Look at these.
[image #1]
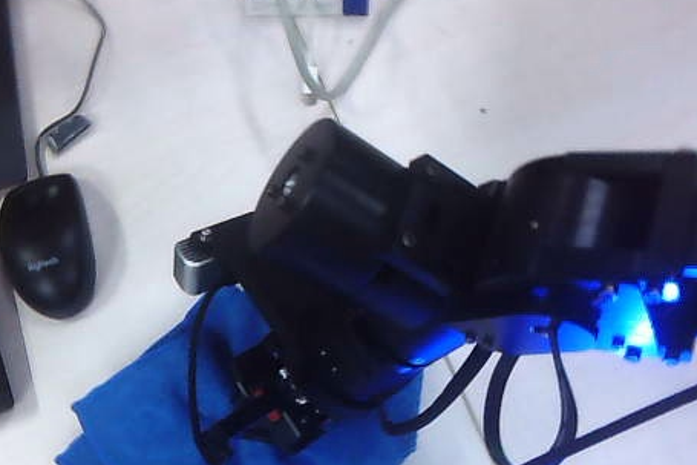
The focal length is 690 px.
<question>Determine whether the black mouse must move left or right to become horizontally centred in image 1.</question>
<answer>right</answer>
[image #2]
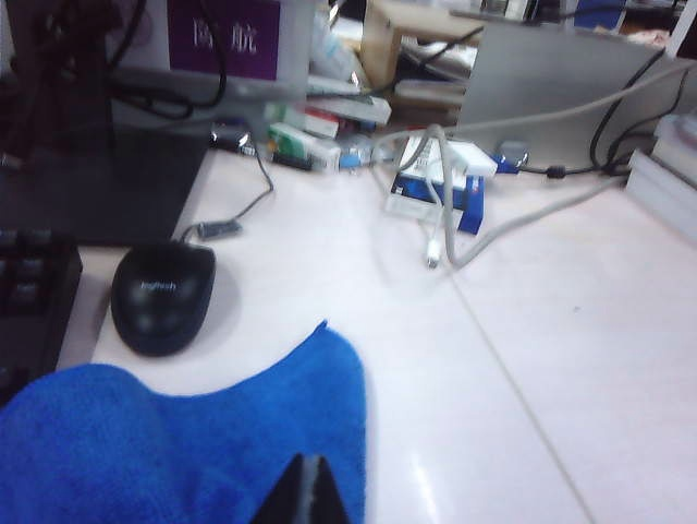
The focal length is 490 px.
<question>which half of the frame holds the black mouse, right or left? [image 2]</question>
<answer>left</answer>
